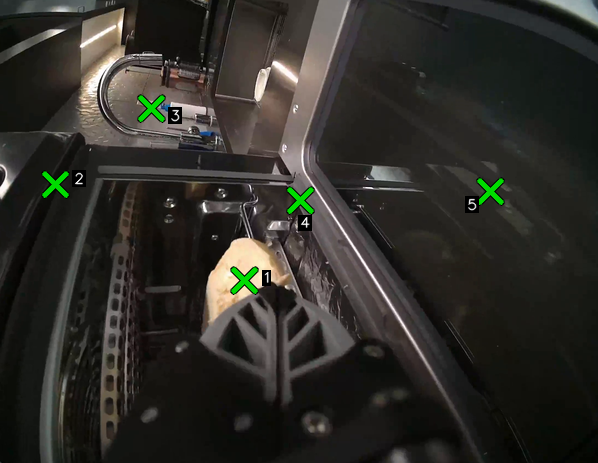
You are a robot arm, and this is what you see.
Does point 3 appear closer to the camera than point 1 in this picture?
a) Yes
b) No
b
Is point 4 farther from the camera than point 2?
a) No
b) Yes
b
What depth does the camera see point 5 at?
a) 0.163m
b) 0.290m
a
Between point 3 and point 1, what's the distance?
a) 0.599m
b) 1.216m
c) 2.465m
b
